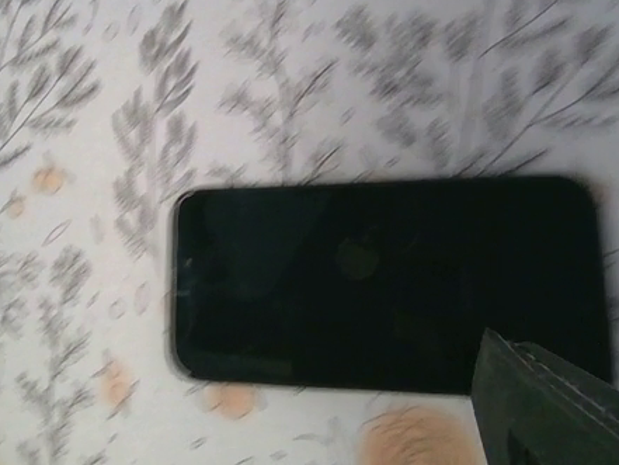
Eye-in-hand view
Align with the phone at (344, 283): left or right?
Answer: Right!
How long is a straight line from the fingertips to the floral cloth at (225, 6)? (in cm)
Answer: 18.3 cm away.
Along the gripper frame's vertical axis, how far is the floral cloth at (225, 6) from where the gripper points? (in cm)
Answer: You'd move 2.6 cm up.
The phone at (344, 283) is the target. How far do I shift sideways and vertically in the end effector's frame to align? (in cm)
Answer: Move 3.5 cm right and 5.4 cm down.
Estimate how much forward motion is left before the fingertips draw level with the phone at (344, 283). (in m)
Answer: The phone at (344, 283) is 0.102 m ahead.
